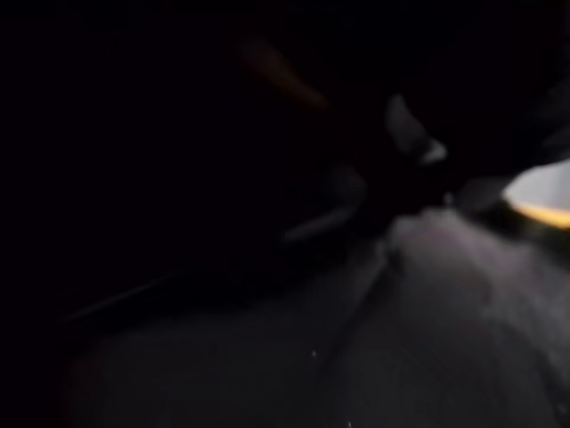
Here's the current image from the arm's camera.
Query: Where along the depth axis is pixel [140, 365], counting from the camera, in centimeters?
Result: 6.4
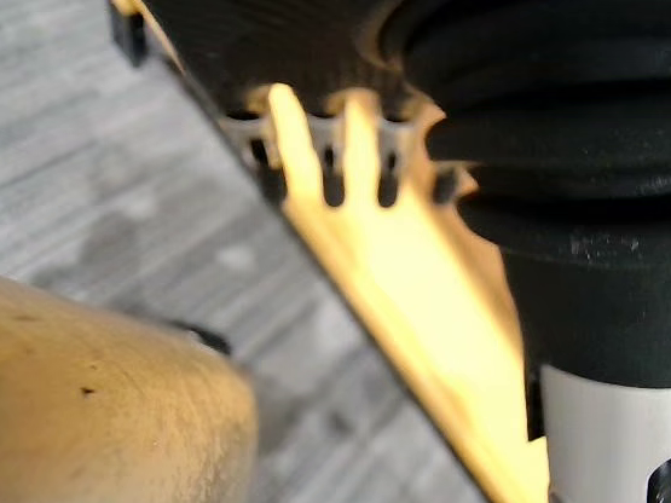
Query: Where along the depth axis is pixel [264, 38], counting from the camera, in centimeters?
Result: 8.9
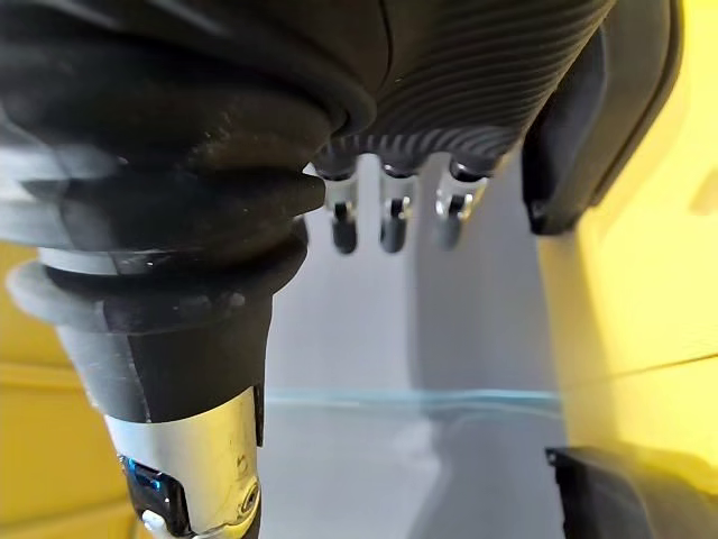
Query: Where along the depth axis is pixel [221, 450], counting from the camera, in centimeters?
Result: 8.3
